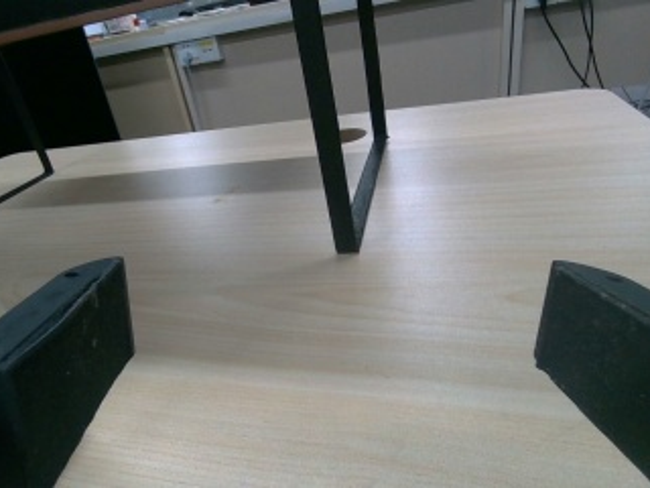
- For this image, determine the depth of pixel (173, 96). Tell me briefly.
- 1689 mm or so.
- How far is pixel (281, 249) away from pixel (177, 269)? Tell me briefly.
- Straight line: 77 mm.
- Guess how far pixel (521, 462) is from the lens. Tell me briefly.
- Depth: 161 mm.
